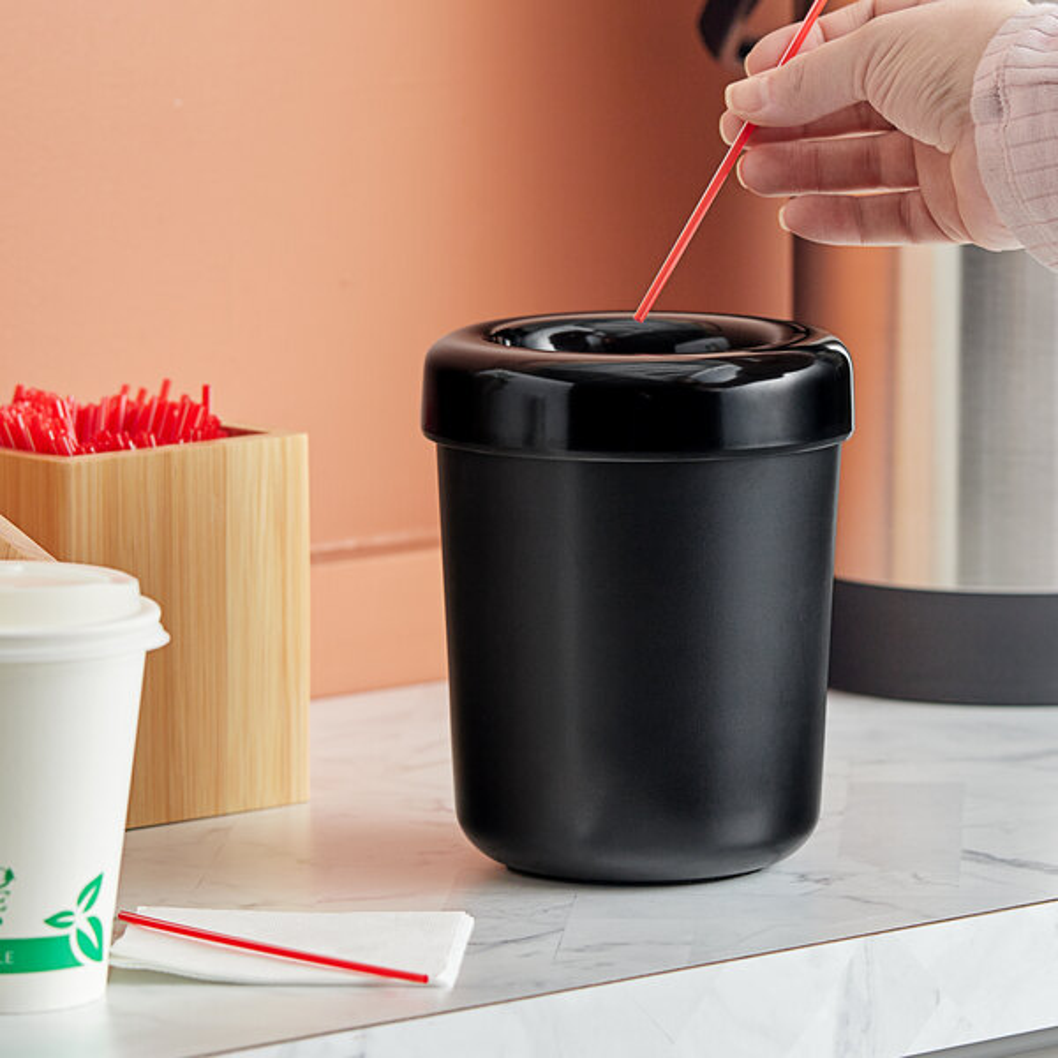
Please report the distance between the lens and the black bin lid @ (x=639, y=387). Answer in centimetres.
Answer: 94.8
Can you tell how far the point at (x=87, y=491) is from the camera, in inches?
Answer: 41.3
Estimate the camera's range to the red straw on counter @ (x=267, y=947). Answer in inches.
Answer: 37.2
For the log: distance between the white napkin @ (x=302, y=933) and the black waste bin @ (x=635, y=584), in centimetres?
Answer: 16.3
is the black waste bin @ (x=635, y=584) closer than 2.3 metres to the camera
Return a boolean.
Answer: true
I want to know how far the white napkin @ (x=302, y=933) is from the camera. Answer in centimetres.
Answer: 96.5
